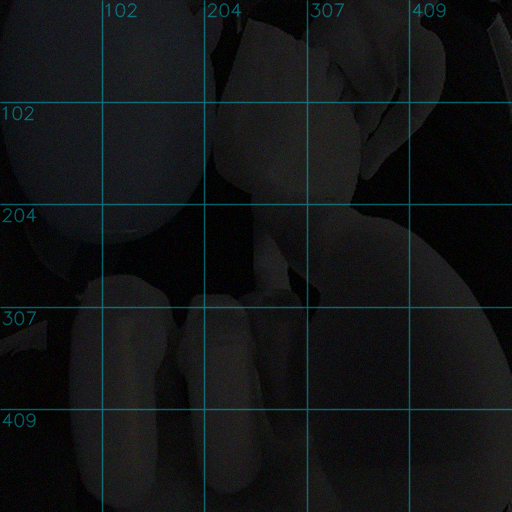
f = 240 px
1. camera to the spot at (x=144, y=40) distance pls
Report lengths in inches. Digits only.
4.6
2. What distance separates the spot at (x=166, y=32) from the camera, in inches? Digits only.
4.9
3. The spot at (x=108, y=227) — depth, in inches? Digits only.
6.3
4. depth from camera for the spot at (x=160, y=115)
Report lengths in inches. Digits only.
5.5
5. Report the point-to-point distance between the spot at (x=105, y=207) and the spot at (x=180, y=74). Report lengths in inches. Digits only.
3.2
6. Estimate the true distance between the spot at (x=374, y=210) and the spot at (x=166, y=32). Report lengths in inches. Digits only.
29.2
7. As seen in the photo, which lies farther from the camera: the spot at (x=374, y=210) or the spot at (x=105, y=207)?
spot at (x=374, y=210)
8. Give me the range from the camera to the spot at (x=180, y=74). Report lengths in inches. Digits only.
5.5
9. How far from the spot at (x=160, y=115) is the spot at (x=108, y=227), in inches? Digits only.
2.8
